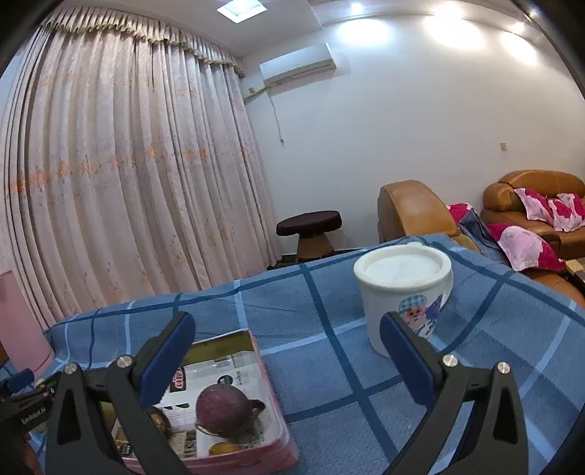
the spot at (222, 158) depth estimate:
1.90 m
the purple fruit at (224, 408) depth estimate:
0.13 m
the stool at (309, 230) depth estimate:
1.97 m
